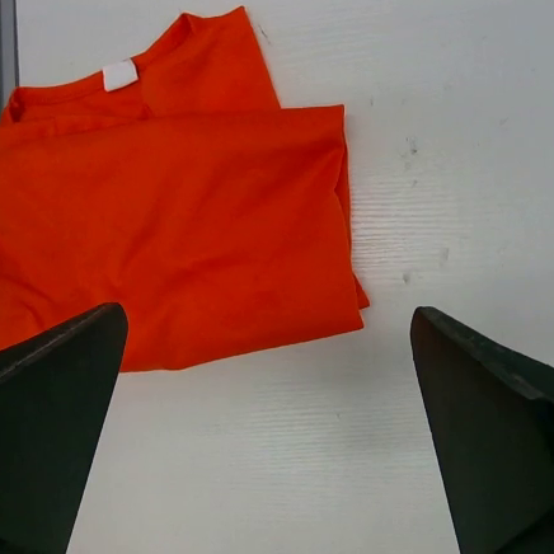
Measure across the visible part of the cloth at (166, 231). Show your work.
Actual span ≈ 21.9 cm
Edges: (134, 57), (192, 363)
Apparent span = √((192 - 134)² + (363 - 57)²) = 311 px
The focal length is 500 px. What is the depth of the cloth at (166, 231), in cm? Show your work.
Depth = focal length × actual span / apparent span = 500 × 21.9 / 311 = 35.2 cm
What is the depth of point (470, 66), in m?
0.325
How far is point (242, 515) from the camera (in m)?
0.338
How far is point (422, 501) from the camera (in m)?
0.320
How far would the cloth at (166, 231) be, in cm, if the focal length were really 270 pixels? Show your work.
Depth = focal length × actual span / apparent span = 270 × 21.9 / 311 = 19.0 cm
